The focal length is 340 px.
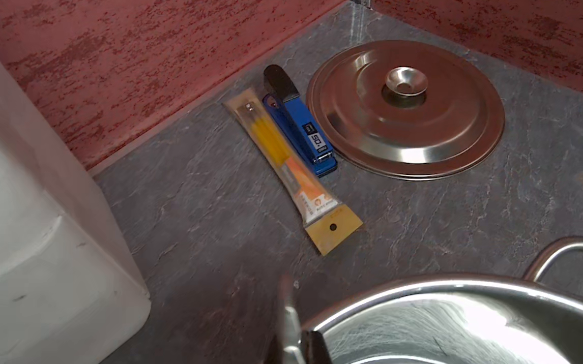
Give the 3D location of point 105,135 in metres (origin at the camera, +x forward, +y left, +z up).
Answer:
(0.459, 0.248, 0.060)

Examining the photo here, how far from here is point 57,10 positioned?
13.53 inches

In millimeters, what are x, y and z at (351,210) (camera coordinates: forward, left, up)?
(364, -63, -27)

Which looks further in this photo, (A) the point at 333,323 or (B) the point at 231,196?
(B) the point at 231,196

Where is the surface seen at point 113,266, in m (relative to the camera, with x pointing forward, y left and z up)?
(0.277, 0.139, -0.061)

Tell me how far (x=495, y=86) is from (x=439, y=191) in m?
0.206

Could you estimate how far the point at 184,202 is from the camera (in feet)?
1.331

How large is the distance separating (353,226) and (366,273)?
0.044 meters

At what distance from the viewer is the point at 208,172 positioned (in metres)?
0.428

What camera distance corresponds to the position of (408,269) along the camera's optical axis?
1.130 ft

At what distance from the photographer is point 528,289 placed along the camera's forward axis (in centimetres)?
15.7

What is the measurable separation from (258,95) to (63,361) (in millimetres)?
353

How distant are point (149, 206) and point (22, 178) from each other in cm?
21.6

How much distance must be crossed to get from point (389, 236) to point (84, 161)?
1.284 ft

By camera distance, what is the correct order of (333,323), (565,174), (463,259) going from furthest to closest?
(565,174), (463,259), (333,323)

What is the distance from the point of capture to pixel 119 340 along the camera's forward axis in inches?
12.50

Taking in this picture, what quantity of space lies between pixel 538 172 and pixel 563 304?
30.1cm

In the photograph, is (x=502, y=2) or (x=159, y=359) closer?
(x=159, y=359)

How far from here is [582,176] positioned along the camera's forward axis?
0.388 meters

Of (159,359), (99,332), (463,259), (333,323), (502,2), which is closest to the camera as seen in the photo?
(333,323)

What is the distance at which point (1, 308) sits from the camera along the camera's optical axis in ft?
0.703

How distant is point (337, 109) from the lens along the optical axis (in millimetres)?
459

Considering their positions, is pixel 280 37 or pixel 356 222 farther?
pixel 280 37
